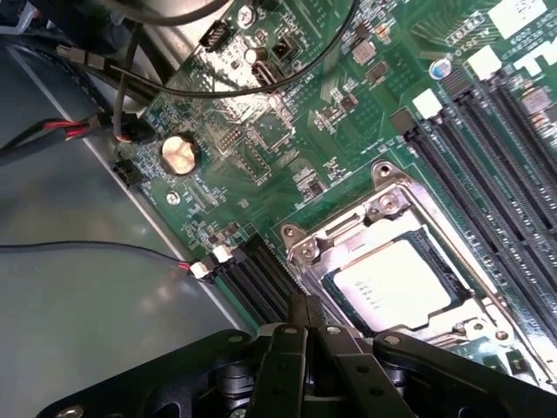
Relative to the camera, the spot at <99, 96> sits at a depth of 20.8 cm.
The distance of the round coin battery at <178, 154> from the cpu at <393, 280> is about 12.4 cm.
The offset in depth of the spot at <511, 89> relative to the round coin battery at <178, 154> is -5.5 cm.
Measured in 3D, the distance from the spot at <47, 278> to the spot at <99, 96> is 11.8 cm.
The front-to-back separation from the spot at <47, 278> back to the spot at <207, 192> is 4.4 cm.
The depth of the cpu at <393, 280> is 15.9 cm.
